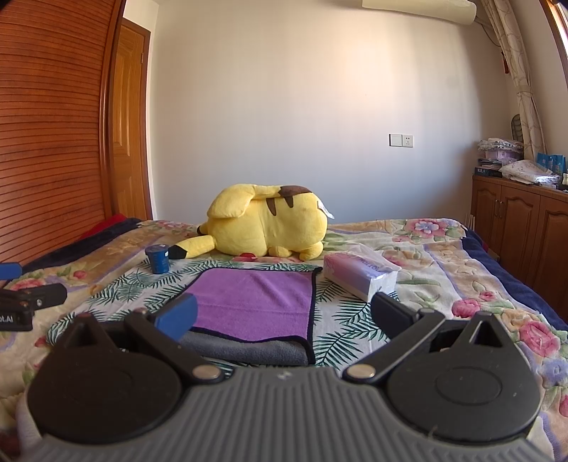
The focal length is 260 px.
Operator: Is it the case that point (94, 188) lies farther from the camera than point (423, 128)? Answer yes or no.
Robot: no
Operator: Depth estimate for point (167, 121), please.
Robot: 1.80 metres
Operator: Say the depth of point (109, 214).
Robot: 0.95 metres
